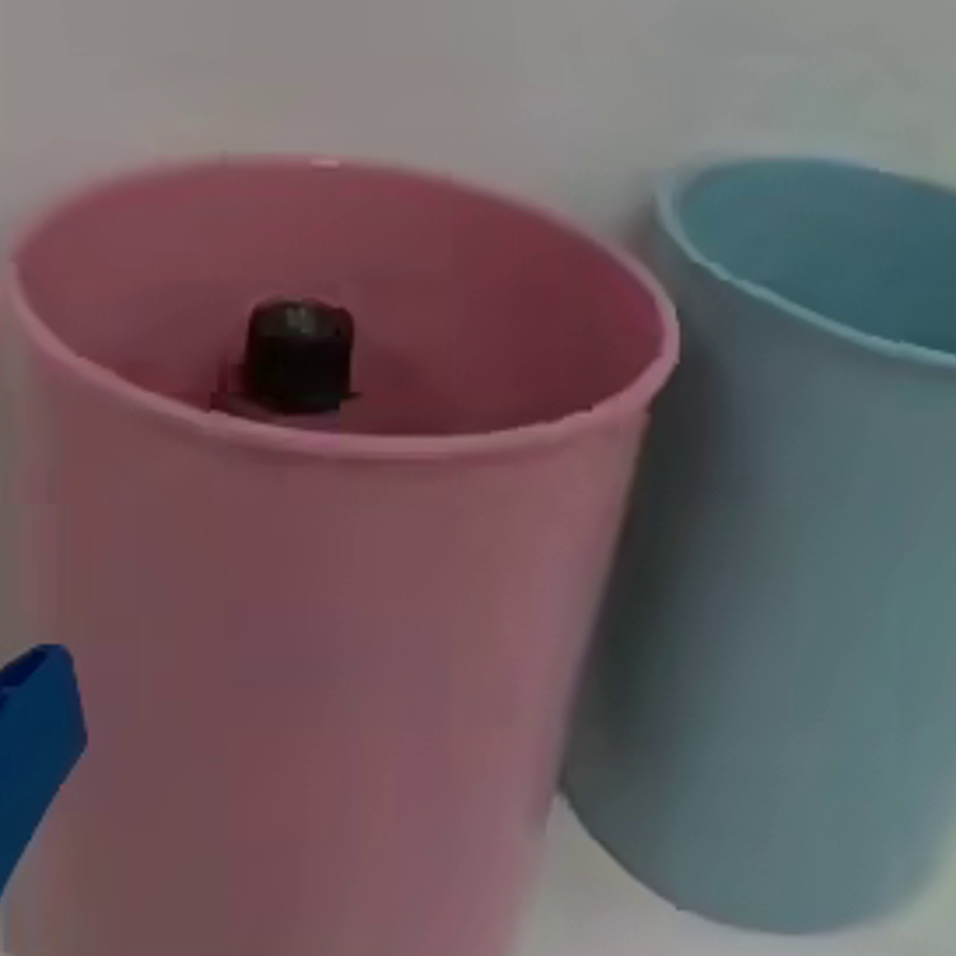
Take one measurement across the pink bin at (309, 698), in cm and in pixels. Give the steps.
Real size ≈ 14.2 cm
Edge pixels: (23, 572), (563, 721)
Apparent size = √((563 − 23)² + (721 − 572)²) = 560 px
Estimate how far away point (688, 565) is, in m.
0.428
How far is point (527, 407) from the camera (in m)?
0.415
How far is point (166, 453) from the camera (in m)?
0.277
